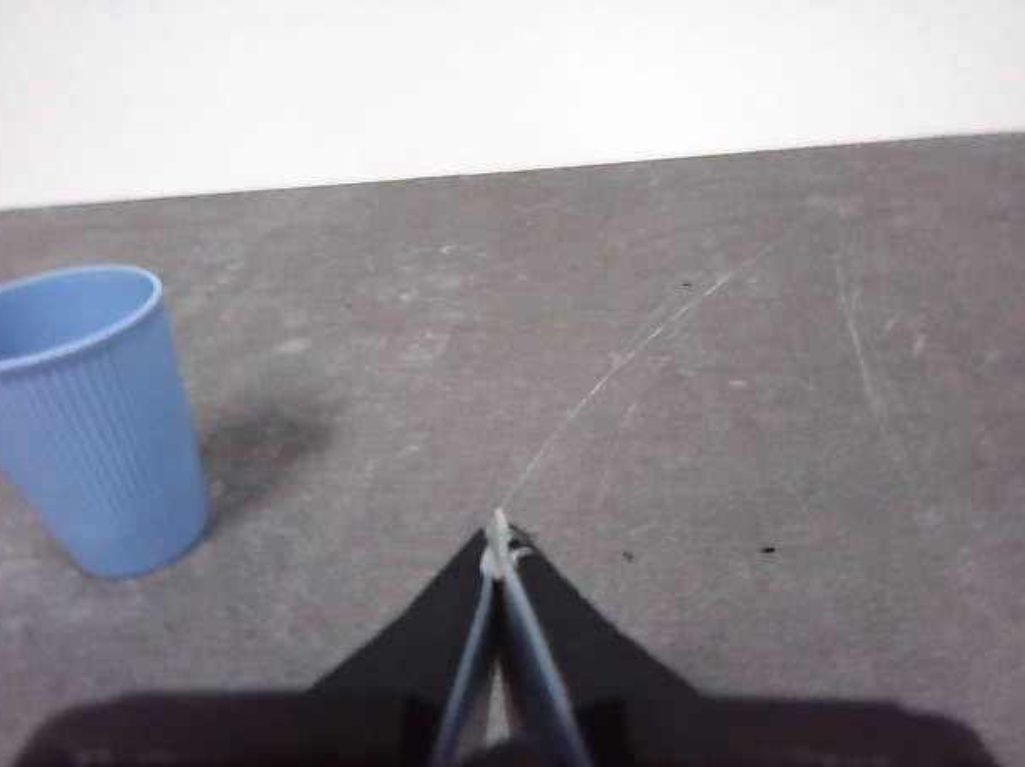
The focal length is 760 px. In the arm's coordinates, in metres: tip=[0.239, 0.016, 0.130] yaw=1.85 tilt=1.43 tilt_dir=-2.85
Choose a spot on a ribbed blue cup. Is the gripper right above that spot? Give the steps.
Ribbed blue cup: pixel (61, 357)
Spot straight below the gripper: below the picture
Offset right in the picture ≈ -0.145 m
Offset up in the picture ≈ 0.131 m
Picture right, in the arm's axes = (cos(yaw), sin(yaw)) = (cos(1.85), sin(1.85)) = (-0.276, 0.961)
Picture up, in the arm's axes = (-sin(yaw), cos(yaw)) = (-0.961, -0.276)
Move = offset right * picture right + offset up * picture up = -0.145 * (-0.276, 0.961) + 0.131 * (-0.961, -0.276) = (-0.086, -0.176) m
Target = tip + move = (0.239, 0.016) + (-0.086, -0.176) = (0.153, -0.160) m
Length of the move = sqrt((-0.086)^2 + (-0.176)^2) = 0.196 m
Lined up (within 0.02 m)? 0.196 >= 0.02, so no
